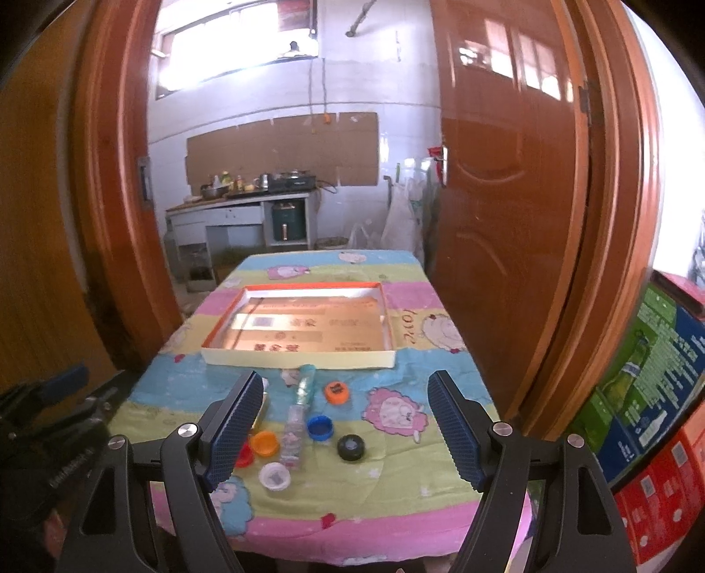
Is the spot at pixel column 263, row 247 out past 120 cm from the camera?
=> Yes.
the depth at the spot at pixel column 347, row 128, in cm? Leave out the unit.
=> 194.9
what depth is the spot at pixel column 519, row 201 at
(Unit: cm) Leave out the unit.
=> 56.8
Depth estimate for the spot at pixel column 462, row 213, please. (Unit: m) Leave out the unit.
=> 0.942
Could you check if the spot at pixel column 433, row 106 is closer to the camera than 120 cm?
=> No.
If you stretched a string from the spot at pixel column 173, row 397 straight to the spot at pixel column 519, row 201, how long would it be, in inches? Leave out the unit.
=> 33.1
